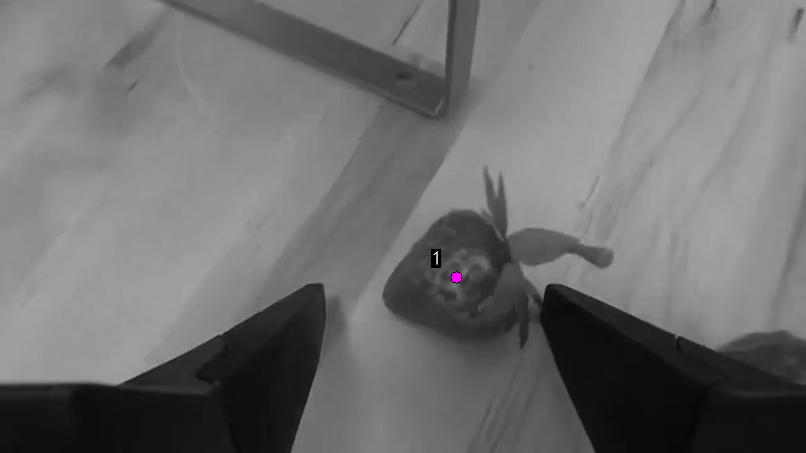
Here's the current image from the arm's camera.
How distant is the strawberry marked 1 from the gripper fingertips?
2.5 cm
